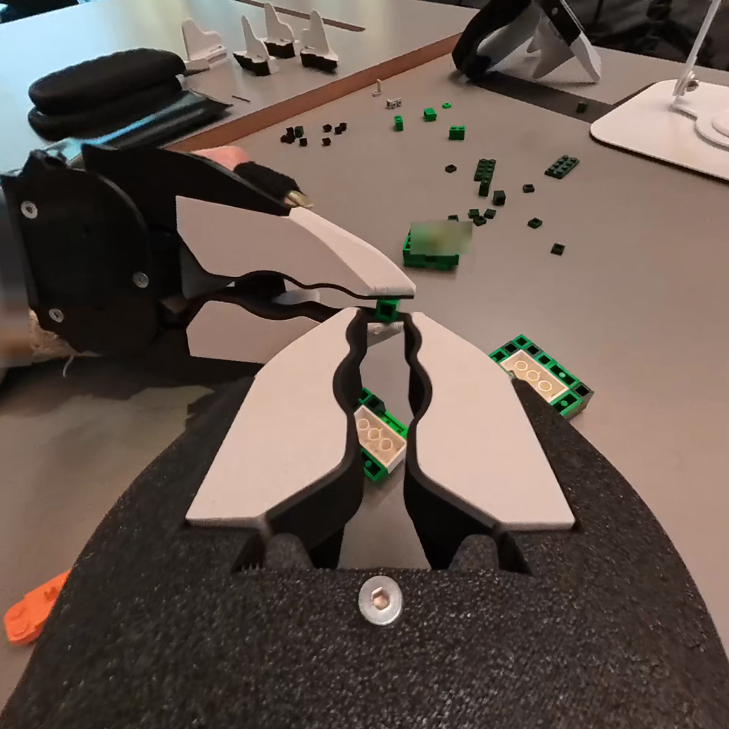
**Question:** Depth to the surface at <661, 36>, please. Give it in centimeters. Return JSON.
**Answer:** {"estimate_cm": 171.9}

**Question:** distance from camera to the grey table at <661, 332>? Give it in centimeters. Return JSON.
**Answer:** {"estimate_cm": 21.0}

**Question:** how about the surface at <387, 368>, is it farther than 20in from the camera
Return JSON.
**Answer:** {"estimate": false}

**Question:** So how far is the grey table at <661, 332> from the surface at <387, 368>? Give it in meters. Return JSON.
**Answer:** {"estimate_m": 0.164}

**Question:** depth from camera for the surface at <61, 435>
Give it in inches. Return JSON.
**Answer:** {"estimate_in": 9.3}

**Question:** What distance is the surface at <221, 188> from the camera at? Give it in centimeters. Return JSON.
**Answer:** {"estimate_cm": 12.9}

